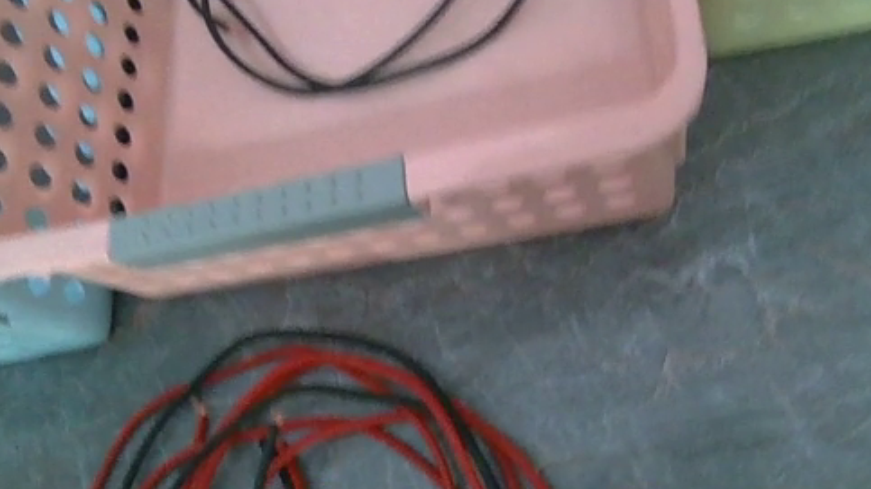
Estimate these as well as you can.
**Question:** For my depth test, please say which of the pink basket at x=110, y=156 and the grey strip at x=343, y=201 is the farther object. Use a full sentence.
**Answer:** Comparing the grey strip at x=343, y=201 and the pink basket at x=110, y=156, the more distant object is the pink basket.

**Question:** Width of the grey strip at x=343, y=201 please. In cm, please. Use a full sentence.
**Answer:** Side to side, the width of the grey strip at x=343, y=201 is about 1.2 cm.

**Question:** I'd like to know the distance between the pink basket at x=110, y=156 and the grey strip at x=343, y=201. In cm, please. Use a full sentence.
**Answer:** From the pink basket at x=110, y=156 to the grey strip at x=343, y=201 it is 14.8 cm.

